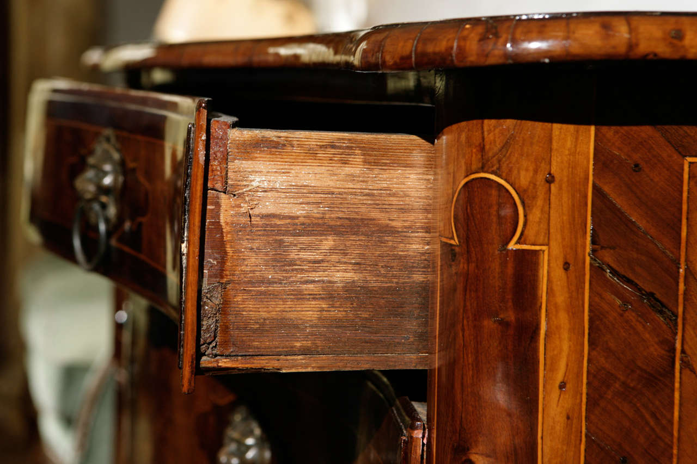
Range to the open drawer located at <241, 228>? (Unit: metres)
I'd say 0.70 metres.
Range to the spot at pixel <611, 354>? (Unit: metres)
I'd say 0.67 metres.
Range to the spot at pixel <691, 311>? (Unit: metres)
I'd say 0.67 metres.
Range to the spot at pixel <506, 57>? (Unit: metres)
I'd say 0.62 metres.
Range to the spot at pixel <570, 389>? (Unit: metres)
I'd say 0.67 metres.
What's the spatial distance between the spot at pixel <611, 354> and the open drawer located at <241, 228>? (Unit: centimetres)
The distance is about 24 centimetres.
